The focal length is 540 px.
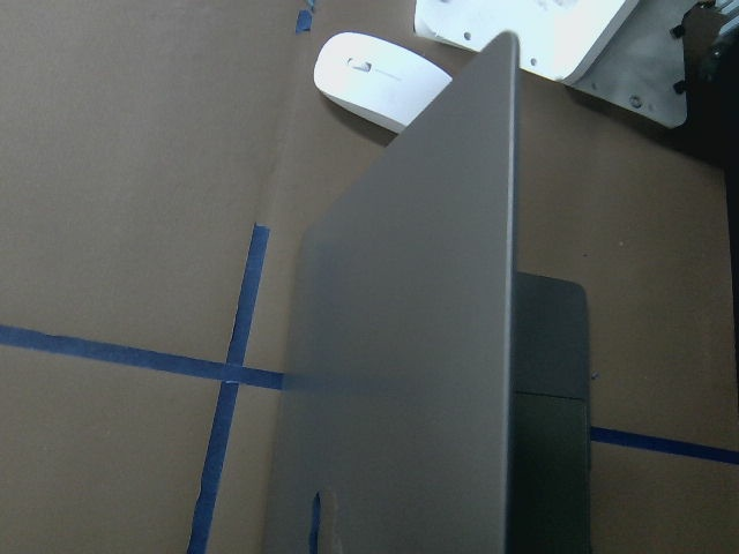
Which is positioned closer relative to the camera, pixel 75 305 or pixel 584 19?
pixel 75 305

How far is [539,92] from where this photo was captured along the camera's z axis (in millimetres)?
429

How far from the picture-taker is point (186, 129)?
0.330 m

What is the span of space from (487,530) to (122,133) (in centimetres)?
29.9

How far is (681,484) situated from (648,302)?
13.5 cm

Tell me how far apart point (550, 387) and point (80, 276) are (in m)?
0.299

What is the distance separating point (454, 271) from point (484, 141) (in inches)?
1.47

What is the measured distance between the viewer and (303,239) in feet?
1.087

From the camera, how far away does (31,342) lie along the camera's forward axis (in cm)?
27.8

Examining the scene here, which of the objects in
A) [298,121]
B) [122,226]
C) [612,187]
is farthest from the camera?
[612,187]

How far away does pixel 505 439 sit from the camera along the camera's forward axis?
0.394ft

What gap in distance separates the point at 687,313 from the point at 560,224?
0.131m

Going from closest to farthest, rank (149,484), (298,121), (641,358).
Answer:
(149,484) < (298,121) < (641,358)

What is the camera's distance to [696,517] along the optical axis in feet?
1.276

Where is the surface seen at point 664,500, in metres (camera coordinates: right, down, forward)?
(0.211, 0.158, 0.383)

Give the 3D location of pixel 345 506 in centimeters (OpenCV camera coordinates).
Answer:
(-0.9, 8.2, 19.5)

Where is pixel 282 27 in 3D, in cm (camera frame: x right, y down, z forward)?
(-6.0, -17.4, 36.8)

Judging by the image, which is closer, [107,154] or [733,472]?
[107,154]

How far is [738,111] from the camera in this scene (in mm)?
488

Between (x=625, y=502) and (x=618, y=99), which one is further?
(x=618, y=99)

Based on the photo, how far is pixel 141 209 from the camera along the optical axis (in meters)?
0.311

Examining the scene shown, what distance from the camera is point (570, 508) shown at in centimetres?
34.9

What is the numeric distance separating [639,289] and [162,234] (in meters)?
0.348
